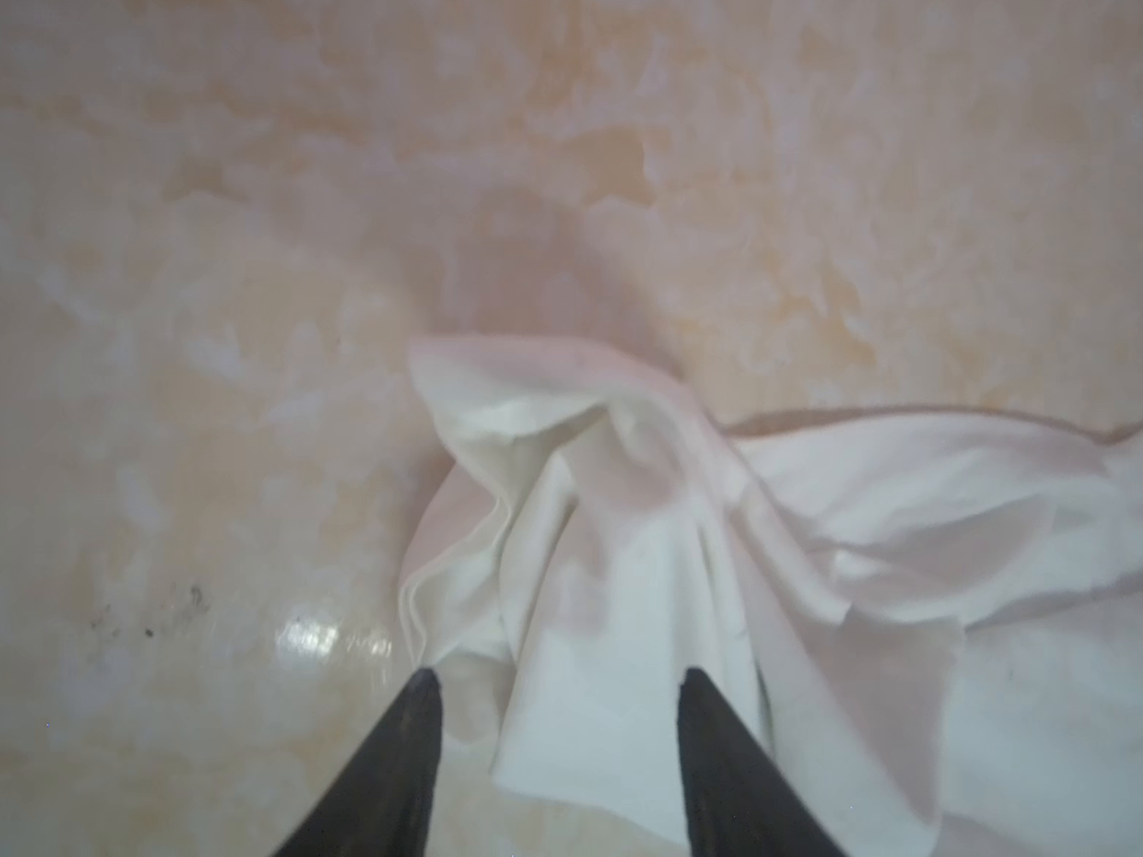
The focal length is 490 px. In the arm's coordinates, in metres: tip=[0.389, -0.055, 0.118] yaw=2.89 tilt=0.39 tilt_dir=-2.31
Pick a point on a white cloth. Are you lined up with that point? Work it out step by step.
White cloth: pixel (973, 605)
Going straight down, the gripper lands at: (501, 515)
Offset right in the image ≈ 0.219 m
Offset up in the image ≈ -0.048 m
Image right, in the arm's axes = (cos(yaw), sin(yaw)) = (cos(2.89), sin(2.89)) = (-0.969, 0.249)
Image up, in the arm's axes = (-sin(yaw), cos(yaw)) = (-0.249, -0.969)
Move = offset right × image right + offset up × image up = 0.219 × (-0.969, 0.249) + (-0.048) × (-0.249, -0.969) = (-0.200, 0.101) m
New position = tip + move = (0.389, -0.055) + (-0.200, 0.101) = (0.189, 0.046) m
Length of the move = √((-0.200)² + 0.101²) = 0.224 m
Lined up (within 0.02 m)? 0.224 ≥ 0.02, so no
